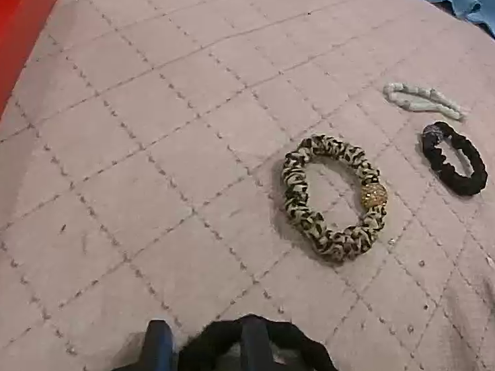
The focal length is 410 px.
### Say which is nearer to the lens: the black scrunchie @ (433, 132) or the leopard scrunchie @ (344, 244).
the leopard scrunchie

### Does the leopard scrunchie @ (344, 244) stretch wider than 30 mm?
yep

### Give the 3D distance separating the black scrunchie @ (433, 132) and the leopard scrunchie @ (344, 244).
12.8 cm

